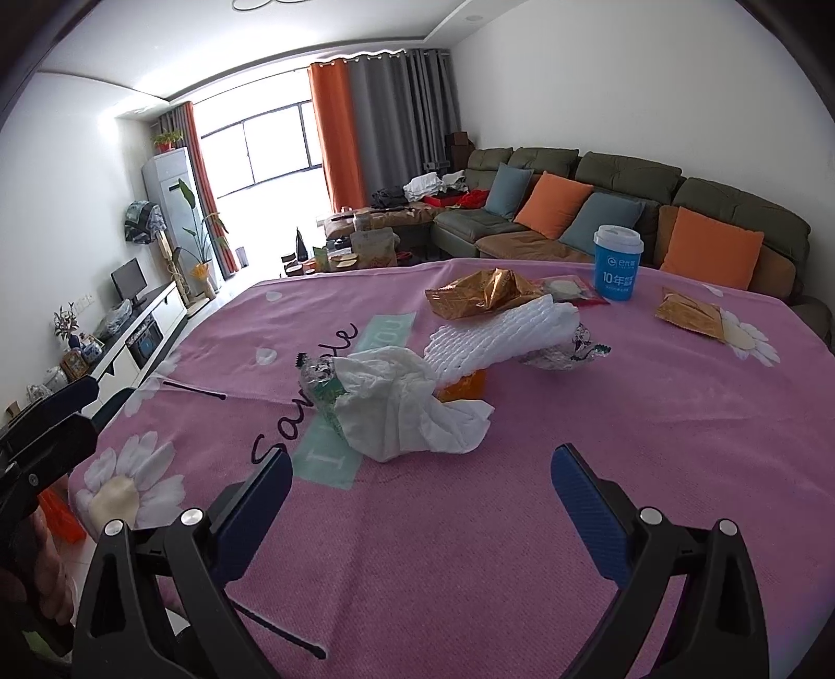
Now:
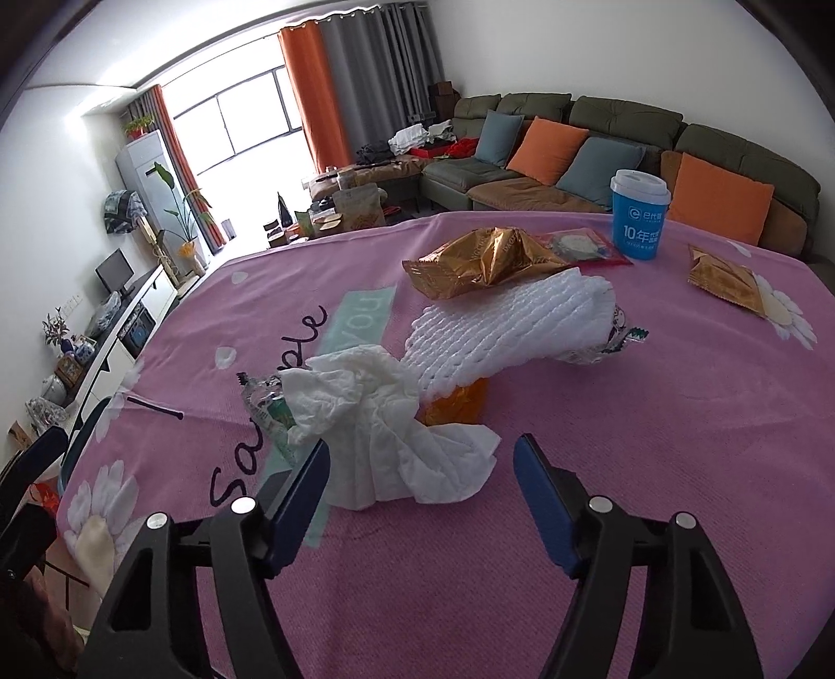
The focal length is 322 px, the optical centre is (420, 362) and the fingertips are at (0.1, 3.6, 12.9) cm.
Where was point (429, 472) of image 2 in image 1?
[442, 431]
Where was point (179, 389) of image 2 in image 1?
[220, 377]
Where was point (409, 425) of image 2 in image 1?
[428, 399]
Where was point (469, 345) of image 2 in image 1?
[473, 345]
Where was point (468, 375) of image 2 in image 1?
[471, 366]
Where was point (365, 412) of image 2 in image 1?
[397, 387]
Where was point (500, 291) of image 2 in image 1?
[496, 314]
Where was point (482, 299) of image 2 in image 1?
[483, 319]
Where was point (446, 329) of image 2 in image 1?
[457, 338]
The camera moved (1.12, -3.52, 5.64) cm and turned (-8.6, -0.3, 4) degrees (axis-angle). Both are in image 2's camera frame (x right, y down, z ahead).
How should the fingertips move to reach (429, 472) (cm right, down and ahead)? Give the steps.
Match in image 1: (442, 431)
Lens distortion: small
Without the rotation = (442, 431) rotated by (8.6, 0.3, -4) degrees = (446, 380)
Parallax in y = 380 - 472 = -92 px
Pixels from centre = 380 - 362 = 18 px
Depth = (focal length * move down - pixels from centre * move ahead) / parallax = (322 * (-3.52) - 18 * 5.64) / (-92) = (-1133.44 - 101.52) / (-92) = -1234.96 / (-92) = 13.4 cm
Right of the camera ~ 0.4 cm
Down from the camera ~ 4.8 cm
Offset = (right, down, depth) - fingertips = (0.4, 4.8, 13.4) - (0.1, 3.6, 12.9) = (0.3, 1.2, 0.5) cm
Would closing now pinch that exact spot? maybe
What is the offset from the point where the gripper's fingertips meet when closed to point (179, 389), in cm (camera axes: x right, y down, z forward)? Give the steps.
Match in image 1: (220, 377)
Lens distortion: significant, but it mostly cancels in the depth
Without the rotation = (220, 377) rotated by (8.6, 0.3, -4) degrees = (222, 342)
Parallax in y = 342 - 389 = -47 px
Pixels from centre = 342 - 362 = -20 px
Depth = (focal length * move down - pixels from centre * move ahead) / parallax = (322 * (-3.52) - (-20) * 5.64) / (-47) = (-1133.44 - (-112.8)) / (-47) = -1020.64 / (-47) = 21.7 cm
Right of the camera ~ -20.5 cm
Down from the camera ~ 2.3 cm
Offset = (right, down, depth) - fingertips = (-20.5, 2.3, 21.7) - (0.1, 3.6, 12.9) = (-20.6, -1.3, 8.8) cm
Would closing now pinch that exact spot? no
